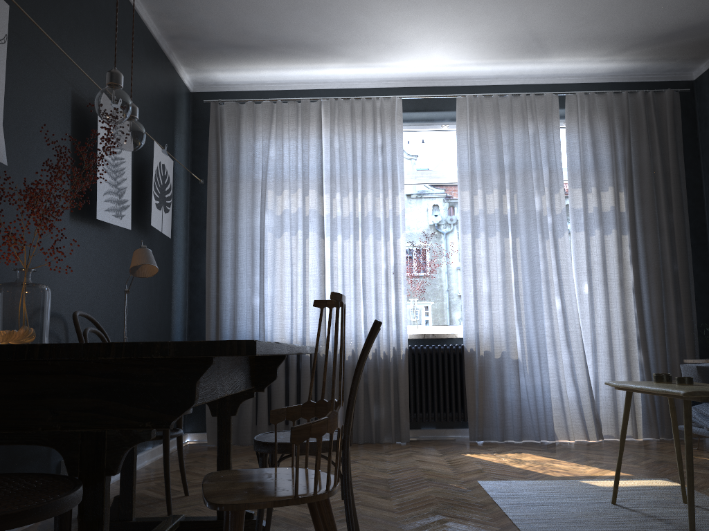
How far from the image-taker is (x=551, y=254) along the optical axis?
4881mm

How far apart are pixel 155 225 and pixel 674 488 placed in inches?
131

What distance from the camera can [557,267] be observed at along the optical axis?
4805 millimetres

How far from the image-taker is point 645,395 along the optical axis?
4.73 m

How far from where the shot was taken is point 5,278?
98.2 inches

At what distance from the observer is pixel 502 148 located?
495cm

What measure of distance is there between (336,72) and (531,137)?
168 centimetres

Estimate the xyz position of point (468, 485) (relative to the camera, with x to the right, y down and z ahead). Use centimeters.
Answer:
(59, 110, 320)

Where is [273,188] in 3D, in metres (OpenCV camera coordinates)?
(-0.66, -0.71, 5.01)

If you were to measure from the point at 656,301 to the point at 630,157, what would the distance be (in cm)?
117

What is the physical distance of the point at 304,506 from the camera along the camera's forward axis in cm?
281

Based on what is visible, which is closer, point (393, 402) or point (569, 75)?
point (393, 402)

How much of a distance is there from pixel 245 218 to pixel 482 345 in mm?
2134

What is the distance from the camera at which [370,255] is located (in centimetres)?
490

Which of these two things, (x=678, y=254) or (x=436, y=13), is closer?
(x=436, y=13)

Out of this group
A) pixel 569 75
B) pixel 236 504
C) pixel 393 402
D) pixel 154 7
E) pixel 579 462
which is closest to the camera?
pixel 236 504

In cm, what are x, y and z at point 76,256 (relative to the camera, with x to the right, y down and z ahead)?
(-141, -9, 311)

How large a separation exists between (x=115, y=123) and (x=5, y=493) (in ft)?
3.87

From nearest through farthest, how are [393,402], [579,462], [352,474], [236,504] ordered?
[236,504]
[352,474]
[579,462]
[393,402]

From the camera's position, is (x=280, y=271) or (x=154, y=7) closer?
(x=154, y=7)

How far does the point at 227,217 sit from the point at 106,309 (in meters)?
1.70

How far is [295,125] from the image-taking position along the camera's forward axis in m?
5.06

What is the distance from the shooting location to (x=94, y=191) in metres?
3.34
